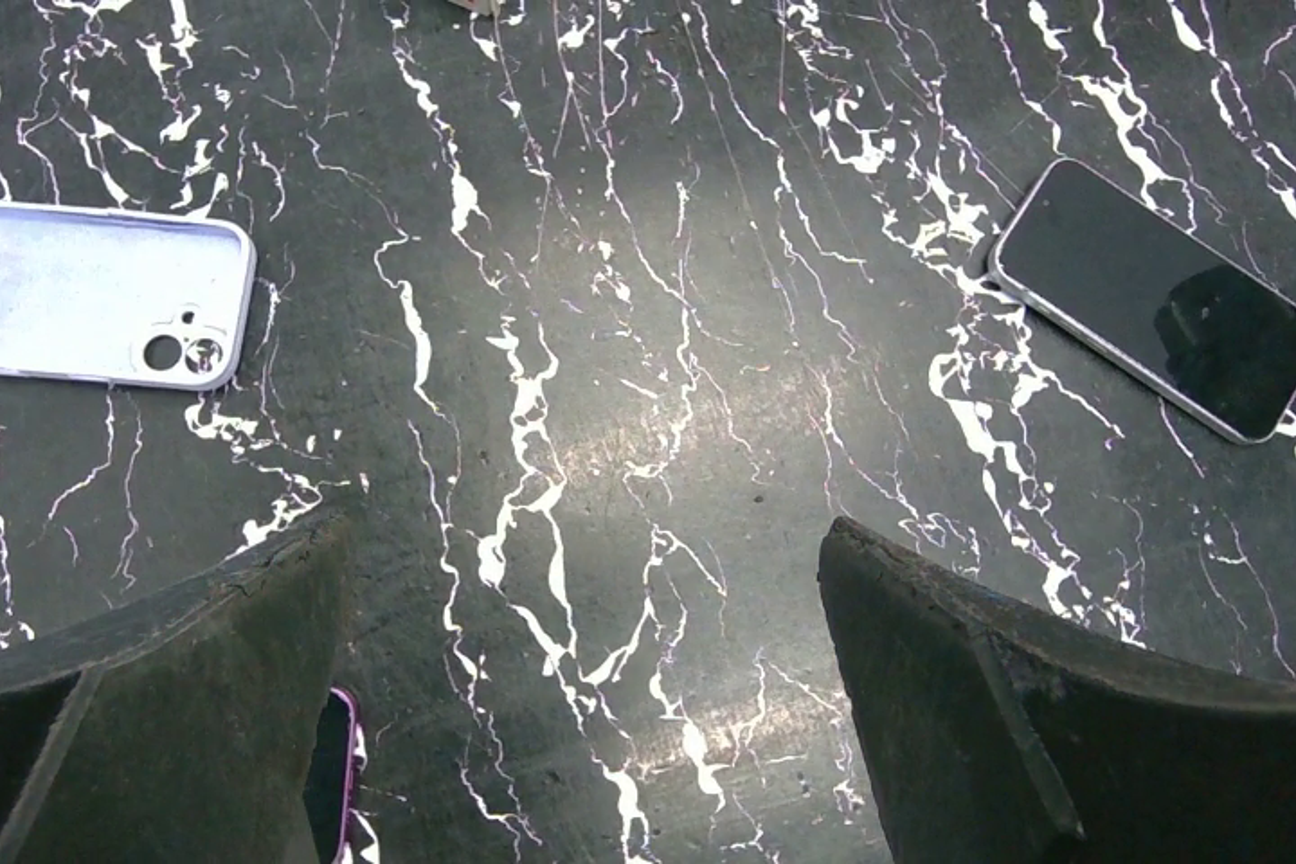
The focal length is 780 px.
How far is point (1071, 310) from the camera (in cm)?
34.7
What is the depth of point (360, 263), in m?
0.346
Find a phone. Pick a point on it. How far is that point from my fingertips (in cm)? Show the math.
Where the fingertips would meet: pixel (585, 532), depth: about 14.9 cm
Phone: pixel (1129, 283), depth: about 34.9 cm
Ahead = object depth - fingertip depth = 34.9 - 14.9 = 20.0 cm
Right of the fingertips: about 24.3 cm
Down from the fingertips: about -8.8 cm
Total distance = sqrt(ahead^2 + right^2 + down^2) = sqrt(20.0^2 + 24.3^2 + (-8.8)^2) = 32.7 cm
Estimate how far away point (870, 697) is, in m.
0.123
